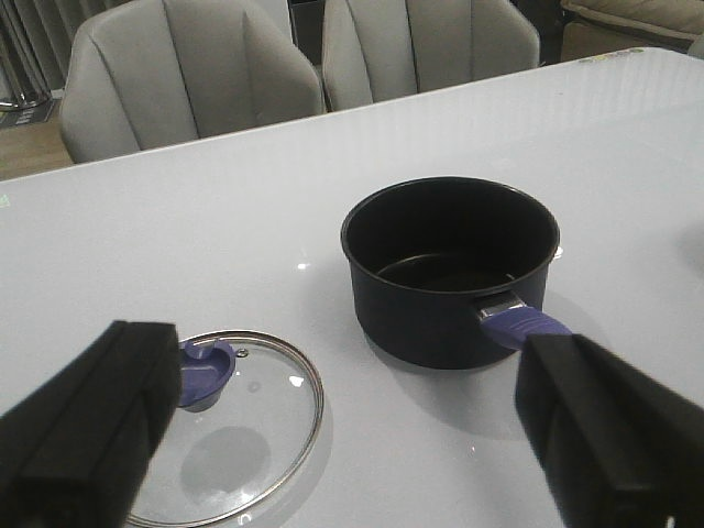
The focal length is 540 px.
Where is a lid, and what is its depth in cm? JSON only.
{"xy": [223, 457], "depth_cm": 37.9}
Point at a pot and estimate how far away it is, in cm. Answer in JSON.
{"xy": [438, 250], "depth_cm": 53.2}
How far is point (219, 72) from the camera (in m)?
1.09
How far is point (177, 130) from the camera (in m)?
1.10
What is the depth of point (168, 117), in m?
1.08
